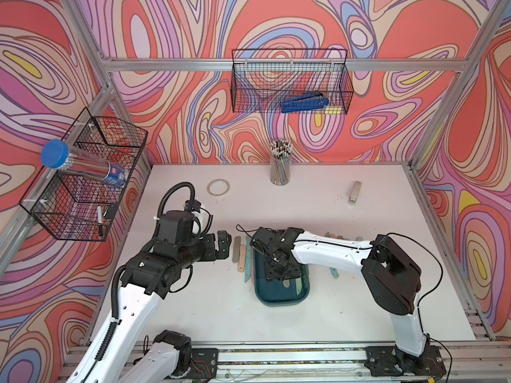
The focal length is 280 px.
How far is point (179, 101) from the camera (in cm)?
104.0
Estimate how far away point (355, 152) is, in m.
1.229
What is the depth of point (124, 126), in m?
0.847
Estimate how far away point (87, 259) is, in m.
0.849
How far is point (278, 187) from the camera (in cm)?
115.7
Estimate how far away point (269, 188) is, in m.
1.162
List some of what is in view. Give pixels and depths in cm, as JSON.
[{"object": "blue tool in basket", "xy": [306, 101], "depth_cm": 83.3}, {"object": "masking tape roll", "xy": [215, 179], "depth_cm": 117.4}, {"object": "aluminium base rail", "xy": [250, 361], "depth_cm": 76.0}, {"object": "clear bottle blue cap", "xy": [55, 153], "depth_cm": 63.3}, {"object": "pencil holder cup", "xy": [280, 150], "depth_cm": 102.5}]
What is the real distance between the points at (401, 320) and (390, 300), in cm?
10.4
